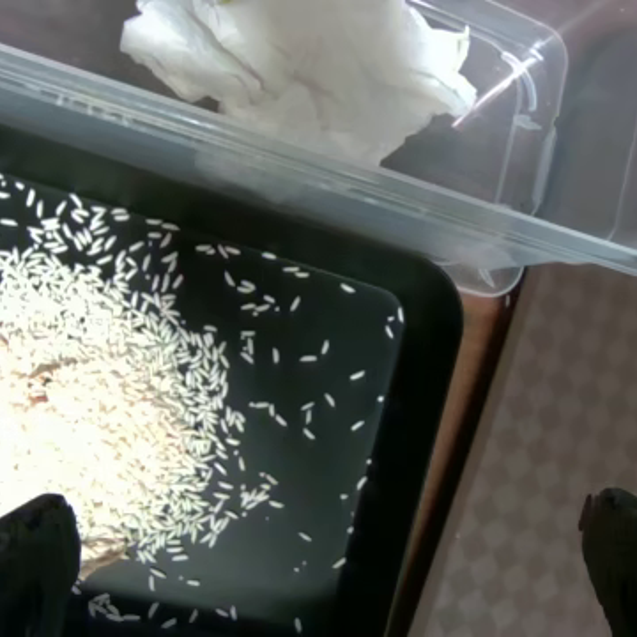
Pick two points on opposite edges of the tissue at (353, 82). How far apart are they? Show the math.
Real span ≈ 12.8 cm
Opposite edges: (165, 82), (468, 82)
Span in pixels = 468 - 165 = 303 px
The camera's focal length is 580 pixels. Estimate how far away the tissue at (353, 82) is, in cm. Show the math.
Distance = focal length · real span / span in pixels = 580 · 12.8 / 303 = 24.5 cm
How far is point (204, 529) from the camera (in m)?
0.247
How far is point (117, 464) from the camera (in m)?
0.239
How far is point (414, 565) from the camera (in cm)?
26.8
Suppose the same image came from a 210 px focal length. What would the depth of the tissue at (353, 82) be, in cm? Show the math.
Distance = focal length · real span / span in pixels = 210 · 12.8 / 303 = 8.9 cm
